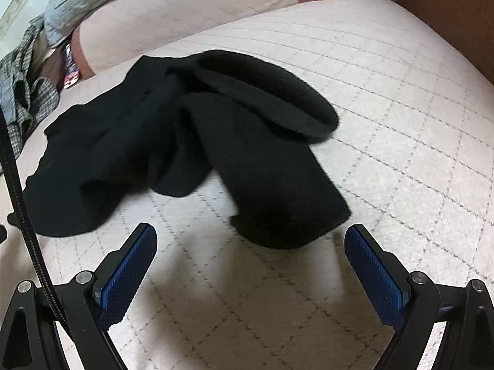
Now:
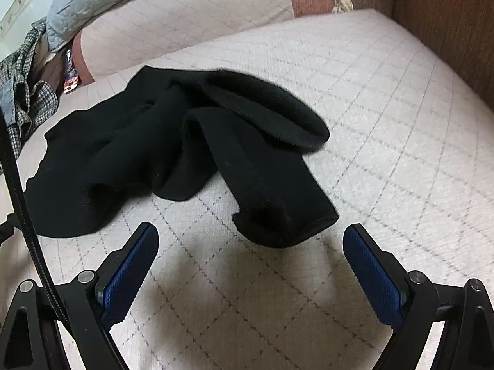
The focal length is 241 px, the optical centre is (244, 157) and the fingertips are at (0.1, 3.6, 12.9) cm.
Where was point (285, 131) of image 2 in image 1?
[290, 119]
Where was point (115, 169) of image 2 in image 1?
[112, 164]
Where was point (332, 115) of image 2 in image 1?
[340, 101]
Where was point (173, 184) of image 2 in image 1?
[170, 179]
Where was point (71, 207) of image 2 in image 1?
[70, 204]
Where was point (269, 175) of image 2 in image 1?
[275, 167]
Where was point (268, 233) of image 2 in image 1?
[272, 233]
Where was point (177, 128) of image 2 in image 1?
[171, 117]
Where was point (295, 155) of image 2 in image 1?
[302, 145]
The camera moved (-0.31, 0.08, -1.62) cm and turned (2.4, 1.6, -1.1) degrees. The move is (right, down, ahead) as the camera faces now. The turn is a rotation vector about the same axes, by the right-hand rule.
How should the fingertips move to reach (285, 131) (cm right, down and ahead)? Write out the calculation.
Match in image 1: (290, 119)
Lens distortion: small
Corrected for the turn = (290, 119) rotated by (-2.4, -1.6, 1.1) degrees = (283, 130)
Disparity in x = 283 - 285 = -2 px, too small to triangulate
Estimated depth ≈ 17.8 cm
Right of the camera = (x - centre x) × depth / focal length = (285 - 244) × 17.8 / 241 = 3.0 cm
Down from the camera = (y - centre y) × depth / focal length = (131 - 157) × 17.8 / 241 = -1.9 cm
From the fingertips = (right, down, depth) - fingertips = (3.0, -1.9, 17.8) - (0.1, 3.6, 12.9) = (2.9, -5.5, 4.9) cm
Between the fingers? no
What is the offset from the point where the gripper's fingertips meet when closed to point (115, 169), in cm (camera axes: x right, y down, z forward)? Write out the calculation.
Match in image 1: (112, 164)
Lens distortion: too large to triangulate
Estimated depth ≈ 17.8 cm
Right of the camera ≈ -10.6 cm
Down from the camera ≈ 1.0 cm
From the fingertips = (right, down, depth) - fingertips = (-10.6, 1.0, 17.8) - (0.1, 3.6, 12.9) = (-10.7, -2.6, 4.9) cm
Between the fingers? no
